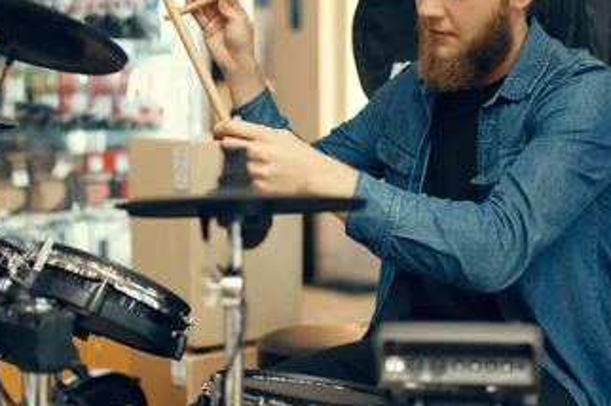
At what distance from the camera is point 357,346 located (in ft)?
6.78

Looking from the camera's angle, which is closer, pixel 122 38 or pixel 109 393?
pixel 109 393

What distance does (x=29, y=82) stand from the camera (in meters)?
3.60

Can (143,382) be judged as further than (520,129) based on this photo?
Yes

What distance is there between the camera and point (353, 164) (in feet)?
7.11

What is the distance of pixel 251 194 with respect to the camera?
1.23 metres

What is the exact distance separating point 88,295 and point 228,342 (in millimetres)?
317

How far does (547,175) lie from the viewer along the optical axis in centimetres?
166

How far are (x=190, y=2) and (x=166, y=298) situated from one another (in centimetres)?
54

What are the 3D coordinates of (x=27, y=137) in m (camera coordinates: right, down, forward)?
(-0.88, -0.21, 3.61)

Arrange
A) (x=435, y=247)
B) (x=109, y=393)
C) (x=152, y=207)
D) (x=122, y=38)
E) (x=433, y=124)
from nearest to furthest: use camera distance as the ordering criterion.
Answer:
(x=152, y=207) → (x=435, y=247) → (x=433, y=124) → (x=109, y=393) → (x=122, y=38)

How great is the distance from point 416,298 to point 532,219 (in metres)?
0.40

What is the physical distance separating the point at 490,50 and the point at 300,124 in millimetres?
4430

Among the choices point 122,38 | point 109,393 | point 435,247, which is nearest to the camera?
point 435,247

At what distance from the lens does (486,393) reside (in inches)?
48.8

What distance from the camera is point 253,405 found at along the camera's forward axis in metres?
1.65

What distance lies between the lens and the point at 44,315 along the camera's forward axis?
1.38 m

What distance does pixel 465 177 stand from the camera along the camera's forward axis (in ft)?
6.37

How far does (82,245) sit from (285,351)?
143 centimetres

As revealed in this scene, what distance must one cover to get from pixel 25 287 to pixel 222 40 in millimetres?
621

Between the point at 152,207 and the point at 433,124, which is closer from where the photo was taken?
the point at 152,207

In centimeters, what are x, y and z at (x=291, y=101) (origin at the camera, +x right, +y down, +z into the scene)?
(-8, -56, 640)

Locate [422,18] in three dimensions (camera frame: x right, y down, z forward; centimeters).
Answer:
(18, -29, 183)
